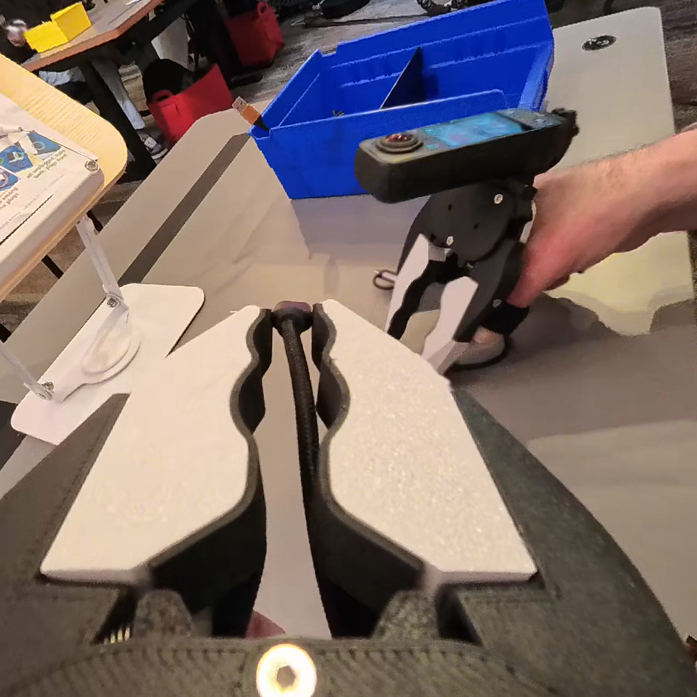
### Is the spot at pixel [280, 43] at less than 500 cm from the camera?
Yes

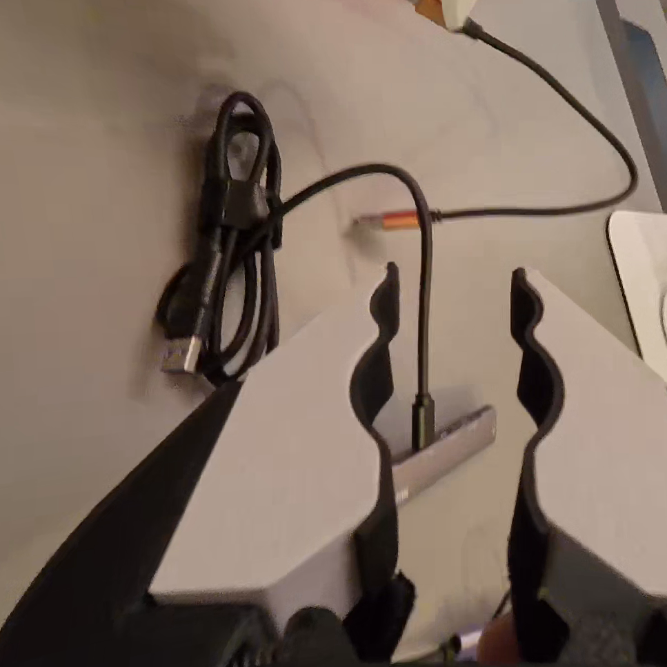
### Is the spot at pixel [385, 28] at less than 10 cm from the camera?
No

